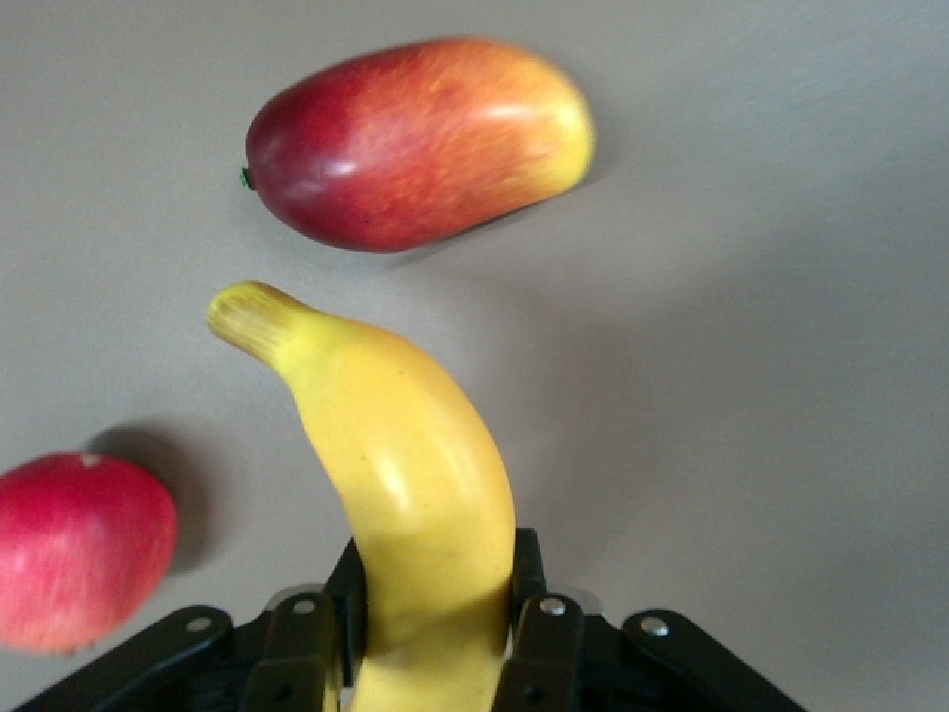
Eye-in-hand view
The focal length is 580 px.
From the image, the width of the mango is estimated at 6.3 centimeters.
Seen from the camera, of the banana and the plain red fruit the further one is the plain red fruit.
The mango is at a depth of 18.1 centimeters.
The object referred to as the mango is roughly 11.6 centimeters long.
